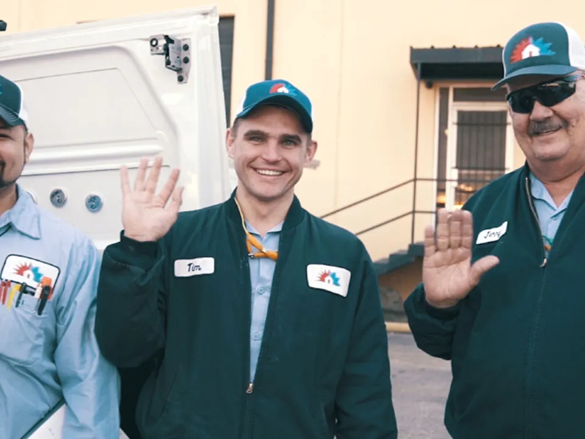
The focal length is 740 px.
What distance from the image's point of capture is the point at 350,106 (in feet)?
37.5

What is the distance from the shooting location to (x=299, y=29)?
11.6 m

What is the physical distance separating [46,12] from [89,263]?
11.1 m

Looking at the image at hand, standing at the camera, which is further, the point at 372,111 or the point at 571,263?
the point at 372,111

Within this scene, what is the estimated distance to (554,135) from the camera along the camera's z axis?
2.37 metres

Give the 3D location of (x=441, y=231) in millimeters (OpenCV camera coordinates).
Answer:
(498, 40, 2502)

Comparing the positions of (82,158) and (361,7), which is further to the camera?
(361,7)

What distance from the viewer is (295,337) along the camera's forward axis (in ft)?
7.71

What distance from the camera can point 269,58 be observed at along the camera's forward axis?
11.6 metres

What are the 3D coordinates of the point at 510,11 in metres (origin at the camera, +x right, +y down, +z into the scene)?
(3.26, -3.11, 11.22)

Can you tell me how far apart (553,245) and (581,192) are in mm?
189

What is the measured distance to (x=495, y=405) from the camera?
2.34 metres

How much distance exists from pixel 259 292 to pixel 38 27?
11.3m

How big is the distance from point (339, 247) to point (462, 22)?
961cm

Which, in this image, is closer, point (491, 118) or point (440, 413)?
point (440, 413)

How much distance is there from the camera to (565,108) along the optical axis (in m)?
2.37

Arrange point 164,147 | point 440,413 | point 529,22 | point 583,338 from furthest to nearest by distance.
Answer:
point 529,22
point 440,413
point 164,147
point 583,338

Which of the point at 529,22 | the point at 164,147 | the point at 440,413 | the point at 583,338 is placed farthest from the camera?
the point at 529,22

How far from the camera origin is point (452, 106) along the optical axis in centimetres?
1149

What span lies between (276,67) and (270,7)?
93cm

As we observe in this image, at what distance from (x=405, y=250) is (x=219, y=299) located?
905cm

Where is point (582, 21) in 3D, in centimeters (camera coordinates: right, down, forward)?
(427, -292, 1110)

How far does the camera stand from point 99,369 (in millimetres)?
2244
